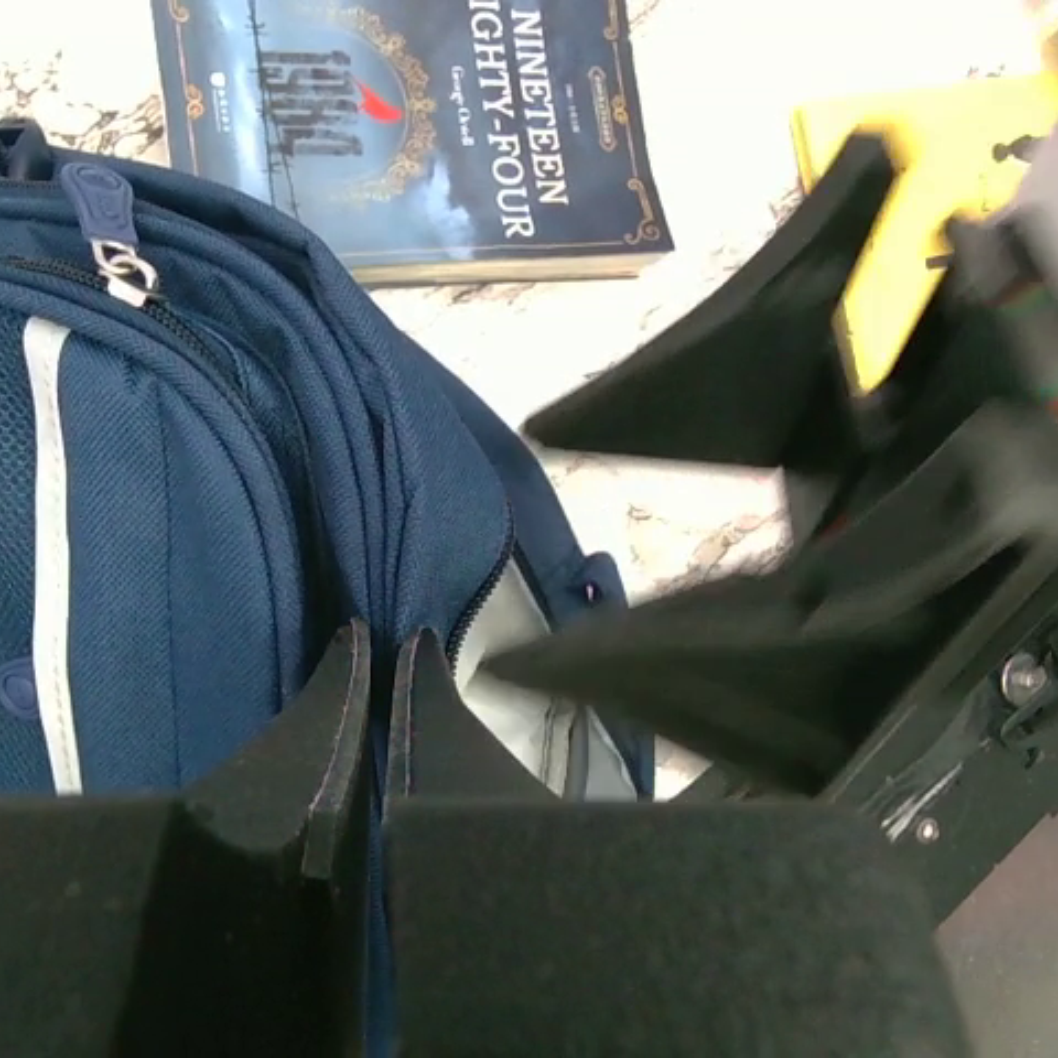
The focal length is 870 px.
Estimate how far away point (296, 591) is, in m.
0.146
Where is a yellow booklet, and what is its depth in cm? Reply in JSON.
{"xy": [959, 137], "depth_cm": 44.8}
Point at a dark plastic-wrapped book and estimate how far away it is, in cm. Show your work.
Location: (455, 142)
Edge pixels: (170, 142), (642, 142)
Span in the image = 642 − 170 = 472 px
Physical span ≈ 20.5 cm
Depth = focal length × physical span / span in the image = 870 × 20.5 / 472 = 37.8 cm
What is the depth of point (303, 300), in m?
0.154
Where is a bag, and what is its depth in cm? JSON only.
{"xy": [78, 441], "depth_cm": 15.1}
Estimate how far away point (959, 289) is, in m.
0.179
